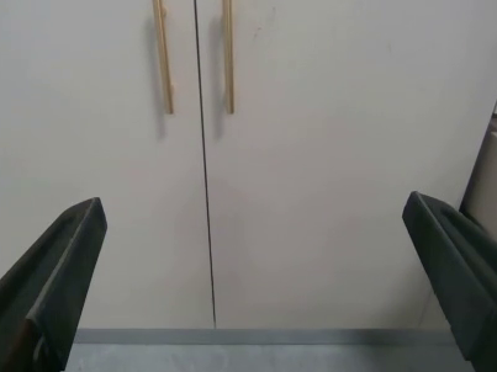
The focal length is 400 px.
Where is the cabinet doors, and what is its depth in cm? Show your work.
Location: (328, 123)
Edge pixels: (206, 164), (474, 164)
Size in the image = 474 - 206 = 268 px
Actual size ≈ 41.2 cm
Depth = focal length × actual size / size in the image = 400 × 41.2 / 268 = 61.5 cm
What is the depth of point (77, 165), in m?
0.617
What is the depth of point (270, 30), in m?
0.506
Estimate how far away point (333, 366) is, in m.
0.885
